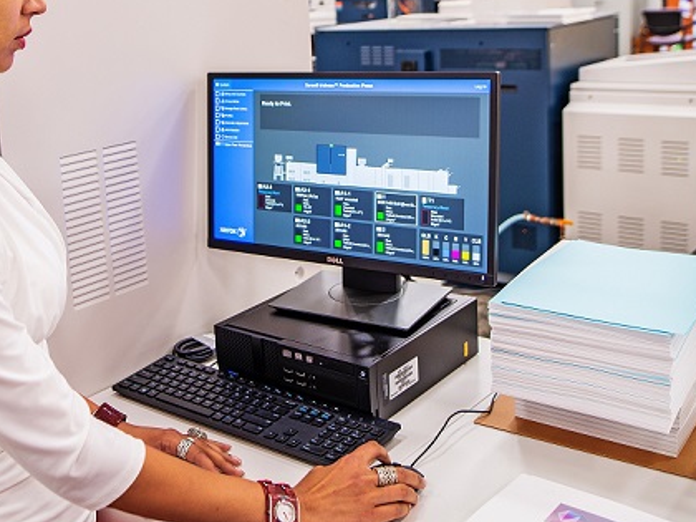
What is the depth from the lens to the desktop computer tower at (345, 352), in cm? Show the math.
Opposite edges: (216, 357), (478, 352)
Actual span across the view ~ 38.2 cm
Span in the image = sqrt((478 - 216)**2 + (357 - 352)**2) = 262 px
Focal length ~ 1020 px
Depth = focal length * actual span / span in the image = 1020 * 38.2 / 262 = 148.7 cm
